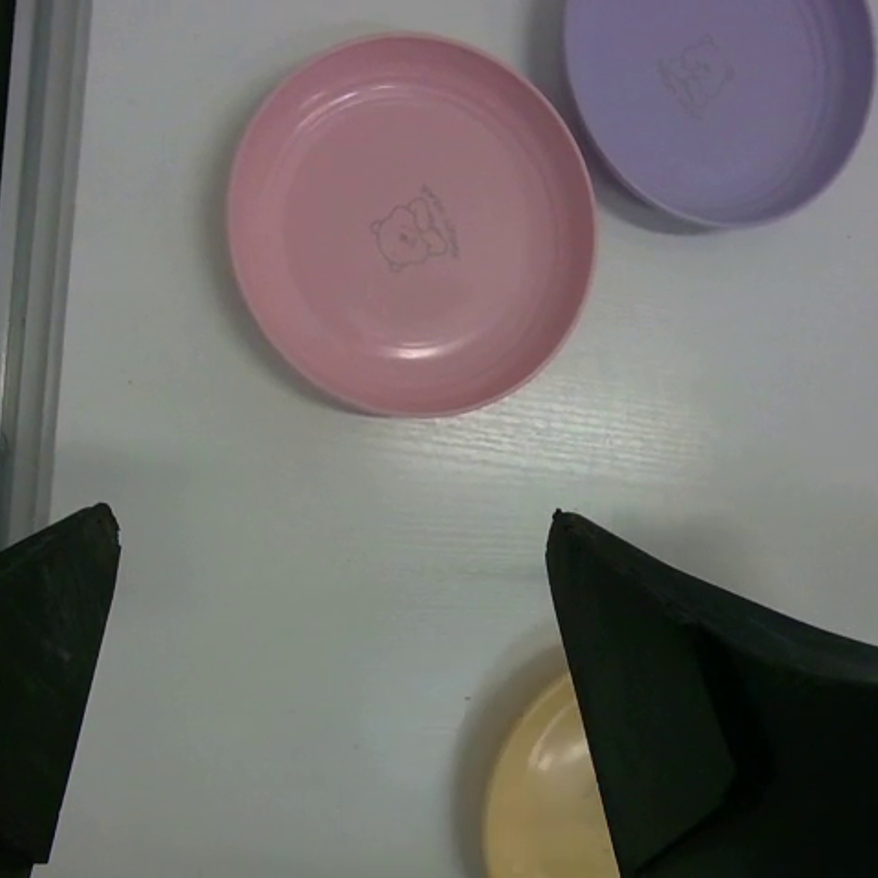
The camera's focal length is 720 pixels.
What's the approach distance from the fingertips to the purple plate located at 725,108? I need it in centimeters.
The axial distance from the jaws to the purple plate located at 725,108 is 34.2 centimeters.
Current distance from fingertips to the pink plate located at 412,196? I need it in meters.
The separation between the fingertips and the pink plate located at 412,196 measures 0.286 meters.
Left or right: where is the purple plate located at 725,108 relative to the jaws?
From the hand's current position, the purple plate located at 725,108 is to the right.
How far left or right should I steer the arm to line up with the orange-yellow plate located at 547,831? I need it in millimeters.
The horizontal offset in the image from the tool tip to the orange-yellow plate located at 547,831 is 112 millimeters to the right.
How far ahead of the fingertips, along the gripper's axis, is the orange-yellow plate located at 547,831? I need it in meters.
Counting only the direction the gripper points, the orange-yellow plate located at 547,831 is ahead of the jaw tips by 0.011 meters.
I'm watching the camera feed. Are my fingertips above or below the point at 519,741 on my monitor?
The fingertips appear above the point at 519,741 in the picture.
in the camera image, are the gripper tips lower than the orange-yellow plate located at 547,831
No.
